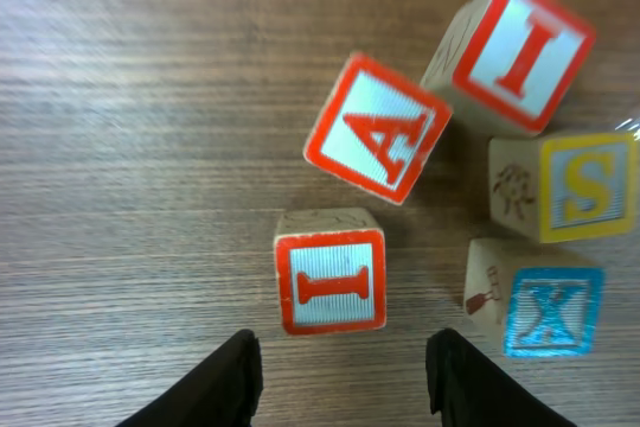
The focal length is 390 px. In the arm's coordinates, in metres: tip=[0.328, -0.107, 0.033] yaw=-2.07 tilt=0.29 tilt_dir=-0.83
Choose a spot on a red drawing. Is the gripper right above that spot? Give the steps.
Red drawing: at (353, 284)
Spot straight below the gripper: (342, 326)
Error right in the image ≈ 0.002 m
Error up in the image ≈ 0.013 m
Image right, in the arm's axes = (cos(yaw), sin(yaw)) = (cos(-2.07), sin(-2.07)) = (-0.479, -0.878)
Image up, in the arm's axes = (-sin(yaw), cos(yaw)) = (0.878, -0.479)
Move = error right × image right + error up × image up = 0.002 × (-0.479, -0.878) + 0.013 × (0.878, -0.479) = (0.010, -0.008) m
New position = tip + move = (0.328, -0.107) + (0.010, -0.008) = (0.338, -0.115) m
Distance to move = √(0.010² + (-0.008)²) = 0.013 m
Lined up (within 0.02 m)? 0.013 < 0.02, so yes
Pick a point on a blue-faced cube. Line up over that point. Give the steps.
Blue-faced cube: at (532, 295)
Spot straight below the gripper: (342, 326)
Error right in the image ≈ 0.056 m
Error up in the image ≈ 0.006 m
Image right, in the arm's axes = (cos(yaw), sin(yaw)) = (cos(-2.07), sin(-2.07)) = (-0.479, -0.878)
Image up, in the arm's axes = (-sin(yaw), cos(yaw)) = (0.878, -0.479)
Move = error right × image right + error up × image up = 0.056 × (-0.479, -0.878) + 0.006 × (0.878, -0.479) = (-0.022, -0.052) m
New position = tip + move = (0.328, -0.107) + (-0.022, -0.052) = (0.306, -0.159) m
Distance to move = √((-0.022)² + (-0.052)²) = 0.056 m
Already lined up (within 0.02 m)? 0.056 ≥ 0.02, so no
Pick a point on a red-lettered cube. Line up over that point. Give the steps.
Red-lettered cube: at (517, 43)
Spot straight below the gripper: (342, 326)
Error right in the image ≈ 0.043 m
Error up in the image ≈ 0.076 m
Image right, in the arm's axes = (cos(yaw), sin(yaw)) = (cos(-2.07), sin(-2.07)) = (-0.479, -0.878)
Image up, in the arm's axes = (-sin(yaw), cos(yaw)) = (0.878, -0.479)
Move = error right × image right + error up × image up = 0.043 × (-0.479, -0.878) + 0.076 × (0.878, -0.479) = (0.046, -0.074) m
New position = tip + move = (0.328, -0.107) + (0.046, -0.074) = (0.374, -0.181) m
Distance to move = √(0.046² + (-0.074)²) = 0.087 m
Already lined up (within 0.02 m)? 0.087 ≥ 0.02, so no
